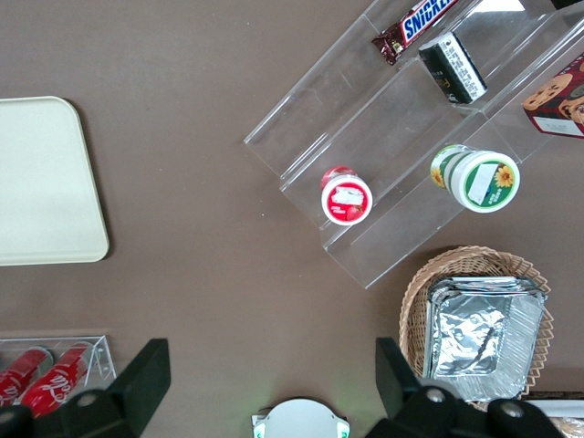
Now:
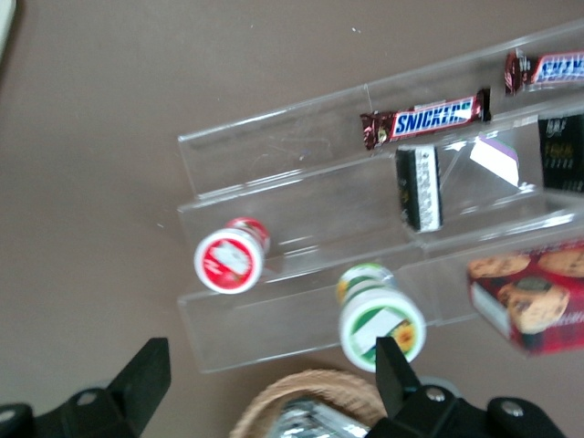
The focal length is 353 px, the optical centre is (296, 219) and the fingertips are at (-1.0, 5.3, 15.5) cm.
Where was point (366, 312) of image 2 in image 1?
[469, 174]
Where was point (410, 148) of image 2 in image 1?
[432, 44]
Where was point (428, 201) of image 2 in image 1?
[467, 75]
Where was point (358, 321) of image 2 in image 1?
[466, 184]
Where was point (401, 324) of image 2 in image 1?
[498, 169]
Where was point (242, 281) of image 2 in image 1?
[363, 208]
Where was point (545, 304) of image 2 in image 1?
out of view
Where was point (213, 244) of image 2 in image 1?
[330, 194]
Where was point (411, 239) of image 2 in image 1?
[468, 111]
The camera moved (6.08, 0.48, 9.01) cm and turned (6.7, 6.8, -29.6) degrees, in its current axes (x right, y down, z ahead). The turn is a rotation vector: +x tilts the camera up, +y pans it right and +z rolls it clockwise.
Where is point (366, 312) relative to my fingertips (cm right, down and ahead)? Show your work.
Match in image 1: (469, 174)
Lens distortion: small
Corrected for the turn = (469, 174) rotated by (-6.7, -6.8, 29.6) degrees = (412, 292)
Disparity in x = 412 - 366 = 46 px
Pixels from centre = 412 - 296 = 116 px
Depth = (focal length * move right - pixels from centre * move ahead) / disparity = (353 * 6.08 - 116 * 9.01) / 46 = (2146.24 - 1045.16) / 46 = 1101.08 / 46 = 23.9 cm
Right of the camera = (x - centre x) * depth / focal length = (366 - 296) * 23.9 / 353 = 4.7 cm
Down from the camera = (y - centre y) * depth / focal length = (312 - 219) * 23.9 / 353 = 6.3 cm
From the fingertips = (right, down, depth) - fingertips = (4.7, 6.3, 23.9) - (-1.0, 5.3, 15.5) = (5.7, 1.0, 8.4) cm
If I closed now, would that point be between the fingertips? no
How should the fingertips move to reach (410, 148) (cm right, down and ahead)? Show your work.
Match in image 1: (432, 44)
Lens distortion: small, but the parallax is too slight for a reliable depth
Depth ~ 31.0 cm
Right of the camera = (x - centre x) * depth / focal length = (410 - 296) * 31.0 / 353 = 10.0 cm
Down from the camera = (y - centre y) * depth / focal length = (148 - 219) * 31.0 / 353 = -6.2 cm
From the fingertips = (right, down, depth) - fingertips = (10.0, -6.2, 31.0) - (-1.0, 5.3, 15.5) = (11.0, -11.5, 15.5) cm
If I closed now, would that point be between the fingertips? no
